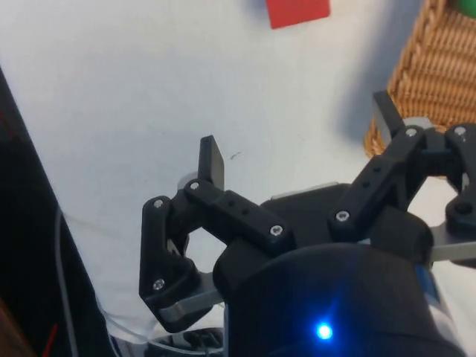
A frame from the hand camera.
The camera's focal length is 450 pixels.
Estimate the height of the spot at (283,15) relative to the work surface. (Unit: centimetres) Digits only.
5.0
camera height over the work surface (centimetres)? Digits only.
41.4
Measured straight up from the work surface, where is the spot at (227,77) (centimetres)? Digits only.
0.0
